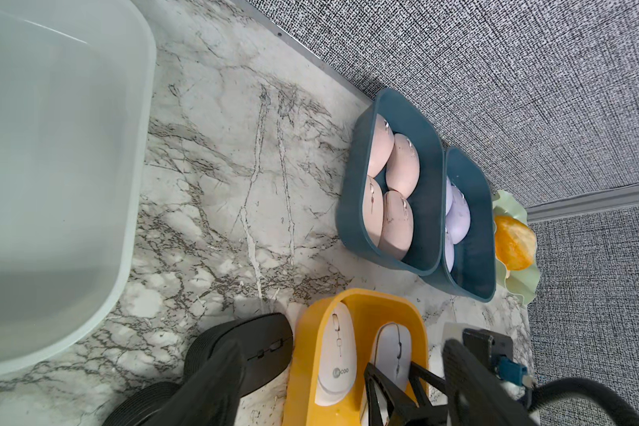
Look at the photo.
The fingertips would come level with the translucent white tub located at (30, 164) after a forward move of 123 mm.
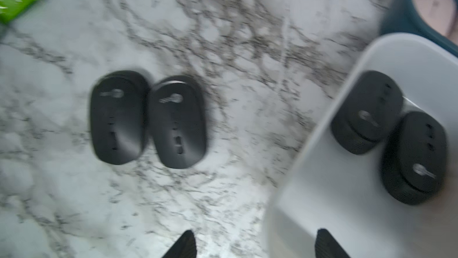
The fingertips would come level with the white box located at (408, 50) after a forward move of 146 mm.
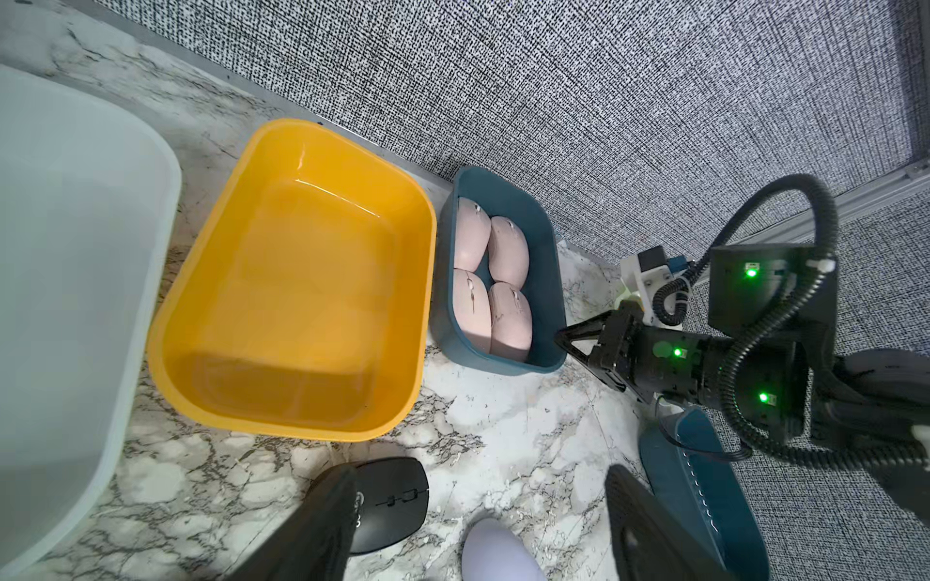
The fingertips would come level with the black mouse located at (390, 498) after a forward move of 92 mm.
